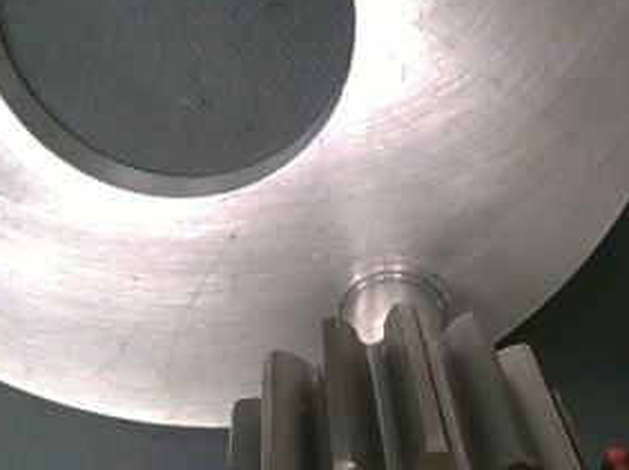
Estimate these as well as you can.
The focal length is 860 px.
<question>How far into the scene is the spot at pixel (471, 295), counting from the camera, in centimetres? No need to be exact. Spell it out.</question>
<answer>Thirteen centimetres</answer>
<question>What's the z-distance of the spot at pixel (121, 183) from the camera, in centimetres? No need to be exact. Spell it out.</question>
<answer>Thirteen centimetres</answer>
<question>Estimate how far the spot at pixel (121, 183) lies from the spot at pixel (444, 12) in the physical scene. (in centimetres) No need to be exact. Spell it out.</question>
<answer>Five centimetres</answer>
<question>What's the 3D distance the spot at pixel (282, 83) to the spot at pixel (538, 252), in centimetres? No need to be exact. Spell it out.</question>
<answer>Four centimetres</answer>
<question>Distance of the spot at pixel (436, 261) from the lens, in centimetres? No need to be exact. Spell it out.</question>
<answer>Thirteen centimetres</answer>
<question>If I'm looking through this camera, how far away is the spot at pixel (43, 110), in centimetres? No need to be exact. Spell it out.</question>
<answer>Thirteen centimetres</answer>
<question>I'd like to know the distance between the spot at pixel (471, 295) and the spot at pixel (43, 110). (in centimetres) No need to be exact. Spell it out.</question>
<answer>Seven centimetres</answer>
